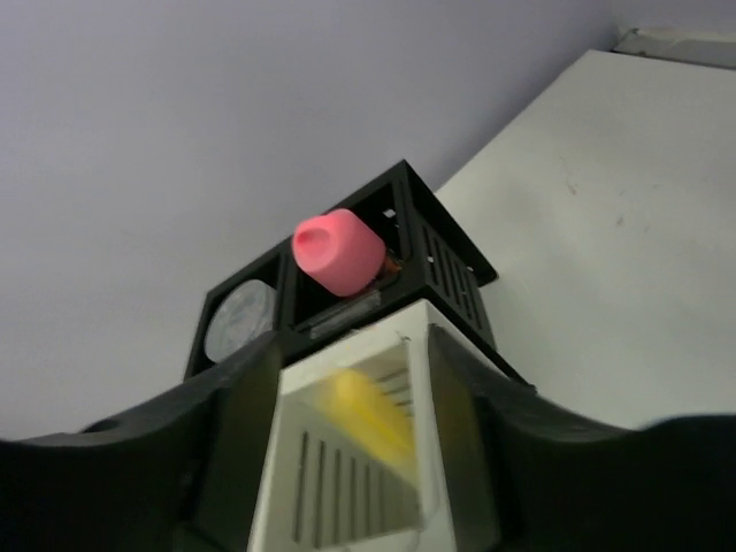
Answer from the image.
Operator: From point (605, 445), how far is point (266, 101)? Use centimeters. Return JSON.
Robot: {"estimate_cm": 40.3}
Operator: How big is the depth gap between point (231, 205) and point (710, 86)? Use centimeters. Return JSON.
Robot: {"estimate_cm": 9.8}
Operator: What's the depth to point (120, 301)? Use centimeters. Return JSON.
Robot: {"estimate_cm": 44.1}
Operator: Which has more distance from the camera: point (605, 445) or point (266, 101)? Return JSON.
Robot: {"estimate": "point (266, 101)"}
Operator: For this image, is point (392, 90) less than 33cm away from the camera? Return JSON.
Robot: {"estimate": false}
